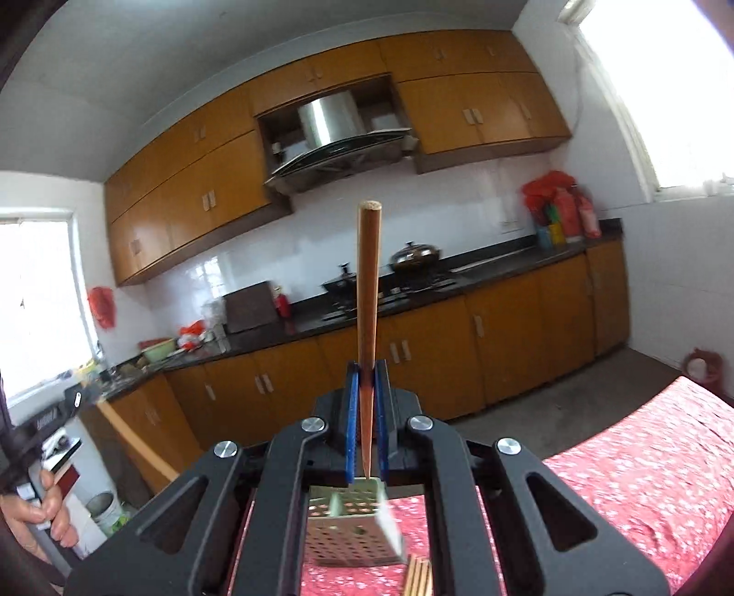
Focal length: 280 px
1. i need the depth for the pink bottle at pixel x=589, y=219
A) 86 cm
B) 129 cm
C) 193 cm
B
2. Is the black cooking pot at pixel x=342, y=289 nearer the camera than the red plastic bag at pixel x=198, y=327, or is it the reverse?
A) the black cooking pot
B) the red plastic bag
A
